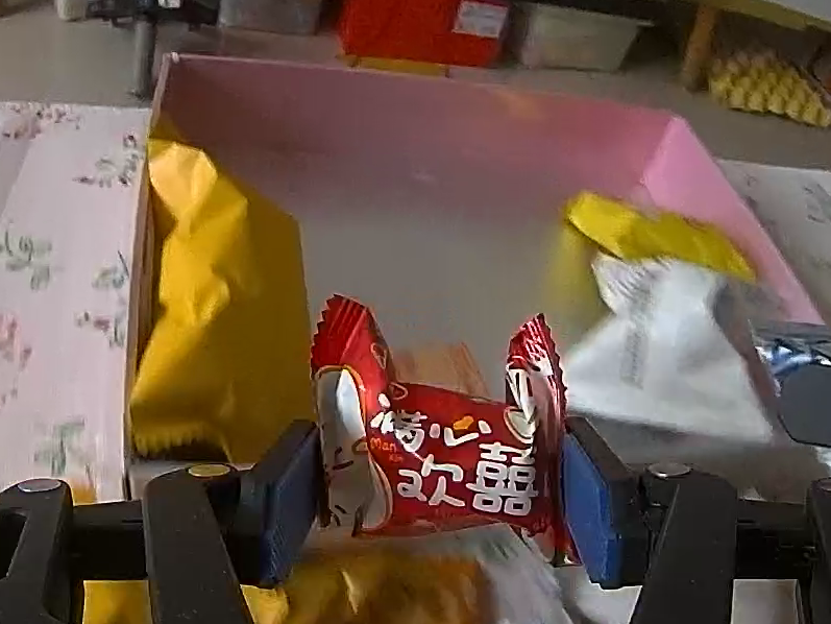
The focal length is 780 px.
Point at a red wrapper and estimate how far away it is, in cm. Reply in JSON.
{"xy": [417, 458], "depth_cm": 13.3}
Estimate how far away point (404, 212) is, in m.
0.328
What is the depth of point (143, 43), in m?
0.843
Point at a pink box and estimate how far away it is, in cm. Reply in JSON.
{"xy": [429, 194], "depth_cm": 34.0}
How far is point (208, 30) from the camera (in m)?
0.996
